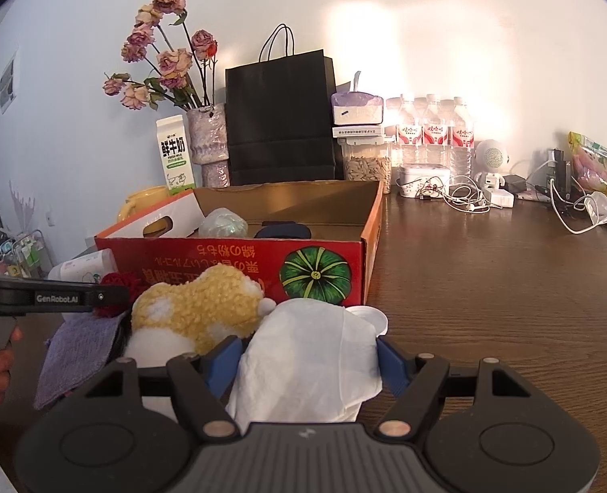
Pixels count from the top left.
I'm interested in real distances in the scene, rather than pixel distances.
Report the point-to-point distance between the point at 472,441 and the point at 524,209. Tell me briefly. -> About 62.3 centimeters apart.
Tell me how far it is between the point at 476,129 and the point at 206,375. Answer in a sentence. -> They're about 74.3 centimeters apart.
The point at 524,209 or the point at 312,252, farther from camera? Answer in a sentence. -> The point at 524,209, it's more distant.
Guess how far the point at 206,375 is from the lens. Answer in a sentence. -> I'd estimate 8.8 centimeters.
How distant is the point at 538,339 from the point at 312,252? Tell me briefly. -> Close to 20.4 centimeters.
